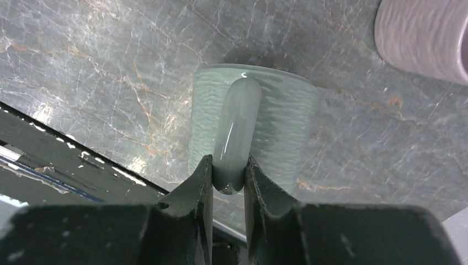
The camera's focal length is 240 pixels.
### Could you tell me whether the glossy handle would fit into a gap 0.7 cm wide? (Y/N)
N

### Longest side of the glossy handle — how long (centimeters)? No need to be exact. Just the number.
6

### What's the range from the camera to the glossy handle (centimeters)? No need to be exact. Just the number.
12

